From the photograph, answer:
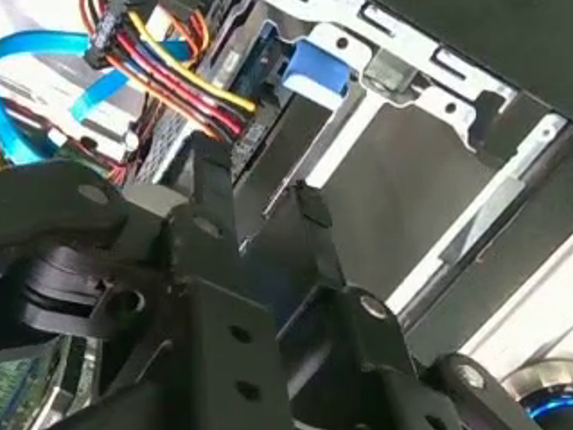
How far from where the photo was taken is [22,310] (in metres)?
0.103

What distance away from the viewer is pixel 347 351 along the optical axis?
0.375 ft

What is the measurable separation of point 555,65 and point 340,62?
0.175 ft

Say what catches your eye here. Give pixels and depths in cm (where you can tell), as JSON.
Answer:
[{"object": "power wire", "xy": [157, 47]}, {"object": "disk", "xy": [315, 67], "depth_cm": 19.6}]

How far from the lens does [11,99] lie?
0.301 meters

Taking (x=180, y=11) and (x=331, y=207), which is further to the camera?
(x=331, y=207)

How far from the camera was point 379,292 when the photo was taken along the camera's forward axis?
0.279 metres

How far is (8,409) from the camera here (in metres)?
0.429

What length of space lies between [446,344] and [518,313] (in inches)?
9.71

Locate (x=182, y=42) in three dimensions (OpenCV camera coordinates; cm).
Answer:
(-3.7, -6.0, 24.9)

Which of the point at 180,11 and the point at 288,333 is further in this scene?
the point at 180,11

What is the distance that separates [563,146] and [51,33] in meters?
0.150

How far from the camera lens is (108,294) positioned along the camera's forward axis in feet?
0.356

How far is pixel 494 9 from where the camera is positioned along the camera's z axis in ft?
0.571

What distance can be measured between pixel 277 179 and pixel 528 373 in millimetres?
318

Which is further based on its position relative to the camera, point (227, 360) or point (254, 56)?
point (254, 56)

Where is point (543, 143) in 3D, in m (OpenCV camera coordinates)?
(0.068, -0.019, 0.200)

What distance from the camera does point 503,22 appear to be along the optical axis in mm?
176
